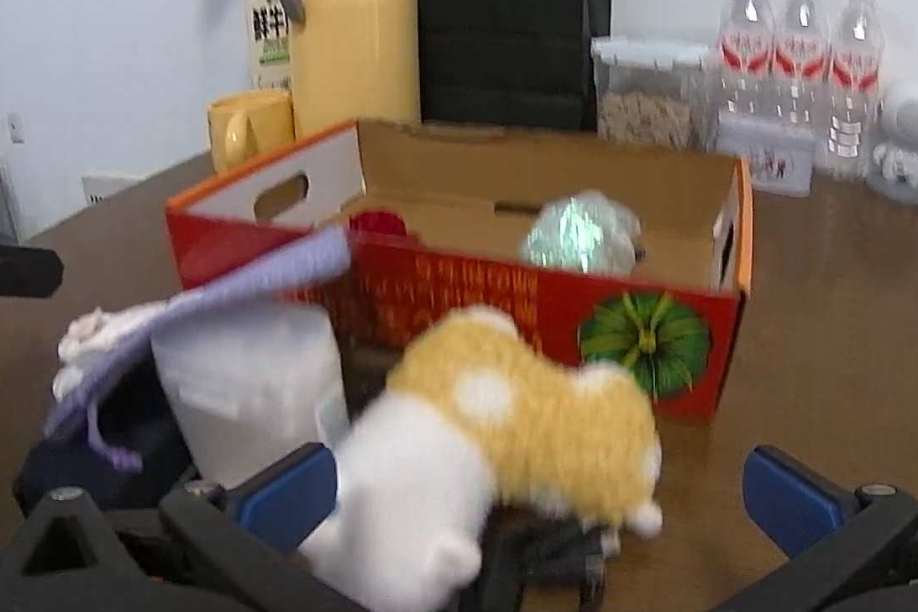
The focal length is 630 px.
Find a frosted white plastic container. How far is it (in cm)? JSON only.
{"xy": [249, 379], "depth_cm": 17.6}
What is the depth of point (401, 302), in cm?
29.6
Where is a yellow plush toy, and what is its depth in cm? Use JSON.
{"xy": [566, 440], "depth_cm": 20.3}
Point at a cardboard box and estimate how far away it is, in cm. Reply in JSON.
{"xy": [468, 190], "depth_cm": 51.1}
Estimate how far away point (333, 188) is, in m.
0.492
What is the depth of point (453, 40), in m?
0.659
